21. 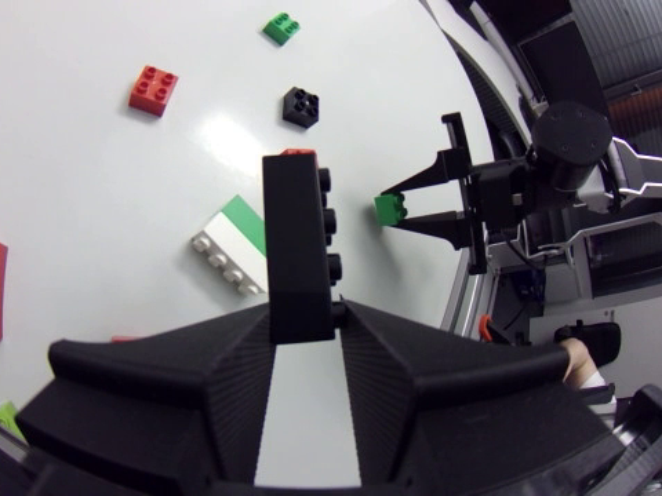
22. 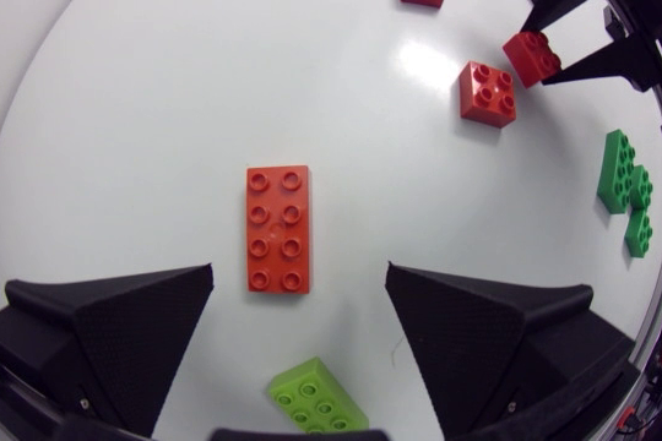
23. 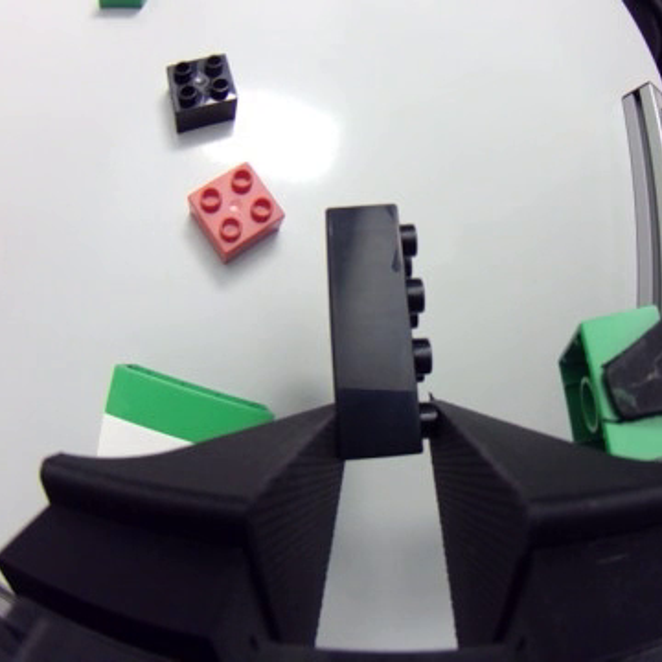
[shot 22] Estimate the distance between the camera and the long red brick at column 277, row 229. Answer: 0.133 meters
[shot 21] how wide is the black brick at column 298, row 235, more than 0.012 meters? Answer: yes
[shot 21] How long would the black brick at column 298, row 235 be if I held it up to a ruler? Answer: 0.071 meters
